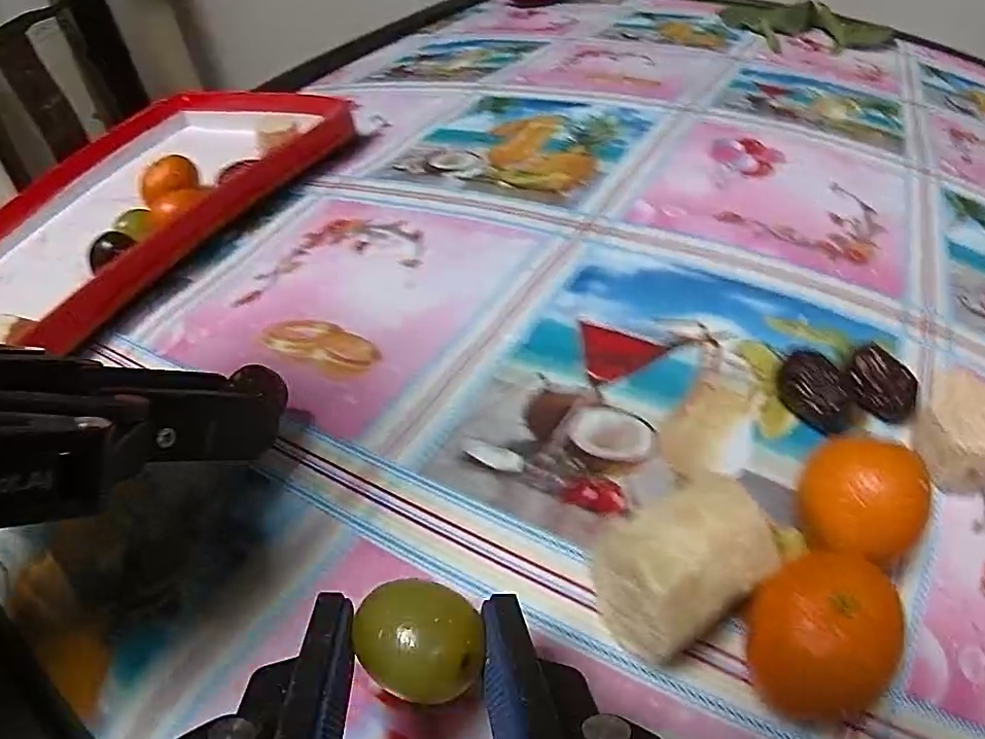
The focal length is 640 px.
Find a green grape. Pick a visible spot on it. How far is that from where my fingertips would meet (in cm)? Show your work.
Where the fingertips would meet: at (416, 624), depth: about 12.9 cm
Green grape: at (419, 640), depth: about 11.2 cm
Forward = object depth - fingertip depth = 11.2 - 12.9 = -1.7 cm
Right of the fingertips: about 0.0 cm
Down from the fingertips: about -0.2 cm
Distance = sqrt(forward^2 + right^2 + down^2) = sqrt((-1.7)^2 + 0.0^2 + (-0.2)^2) = 1.7 cm
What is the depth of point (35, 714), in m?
0.15
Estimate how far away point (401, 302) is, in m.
0.24
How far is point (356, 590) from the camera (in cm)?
16.2
